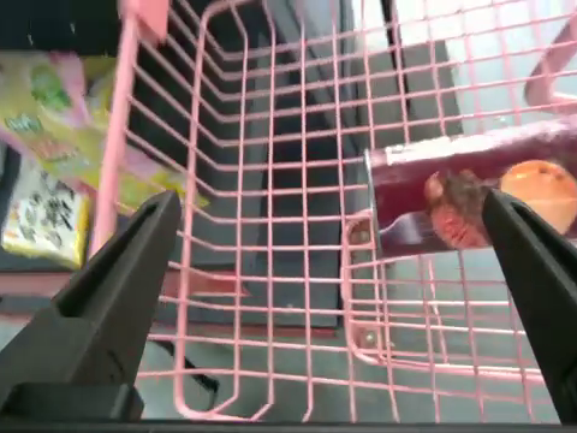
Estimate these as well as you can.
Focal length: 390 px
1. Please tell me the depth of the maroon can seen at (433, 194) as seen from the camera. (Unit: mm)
204 millimetres.
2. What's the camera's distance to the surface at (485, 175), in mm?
200 millimetres.
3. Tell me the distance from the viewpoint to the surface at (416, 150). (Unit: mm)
211 millimetres.
